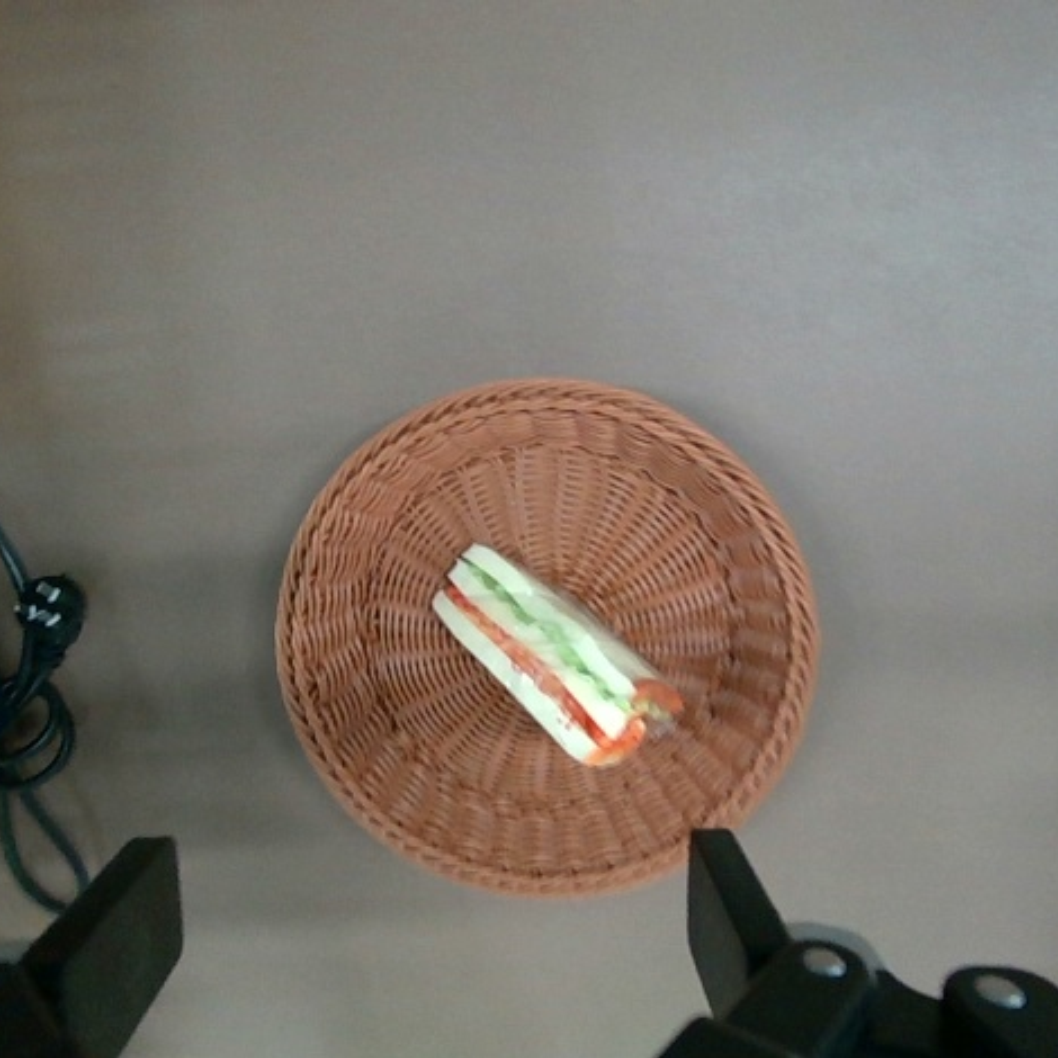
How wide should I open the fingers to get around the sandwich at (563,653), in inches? 2.2 in
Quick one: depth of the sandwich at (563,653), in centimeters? 43.0 cm
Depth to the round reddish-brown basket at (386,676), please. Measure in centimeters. 52.3 cm
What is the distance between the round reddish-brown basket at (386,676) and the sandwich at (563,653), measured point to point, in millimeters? 142 mm
